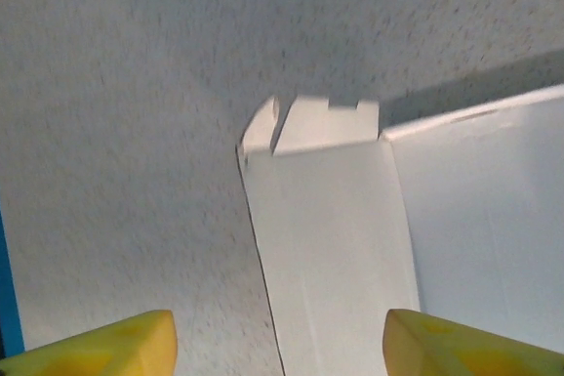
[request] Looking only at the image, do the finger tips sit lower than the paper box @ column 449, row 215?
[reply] Yes.
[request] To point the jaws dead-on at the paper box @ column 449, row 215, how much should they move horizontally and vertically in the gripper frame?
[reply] Right 130mm; down 73mm.
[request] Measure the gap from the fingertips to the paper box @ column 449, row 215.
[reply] 234mm.
